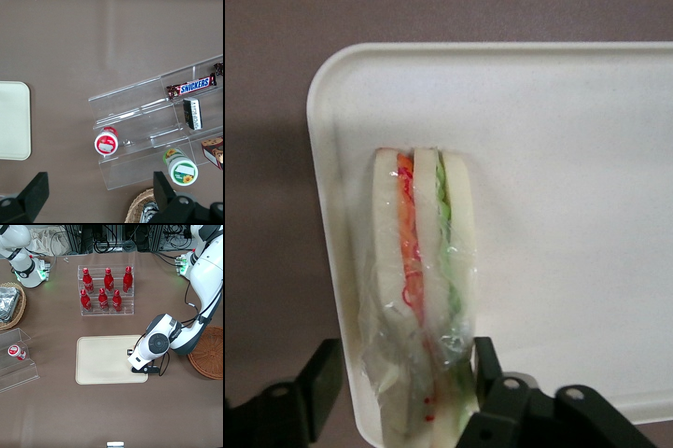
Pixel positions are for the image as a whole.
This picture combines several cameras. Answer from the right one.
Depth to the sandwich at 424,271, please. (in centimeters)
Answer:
15 centimeters
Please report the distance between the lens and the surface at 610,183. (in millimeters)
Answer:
222 millimeters
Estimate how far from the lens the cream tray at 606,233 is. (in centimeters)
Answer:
23 centimeters
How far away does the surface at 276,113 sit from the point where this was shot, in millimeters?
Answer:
194 millimeters
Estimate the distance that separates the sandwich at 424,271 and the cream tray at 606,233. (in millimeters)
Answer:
139 millimeters
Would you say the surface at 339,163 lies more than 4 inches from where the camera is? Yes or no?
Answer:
Yes
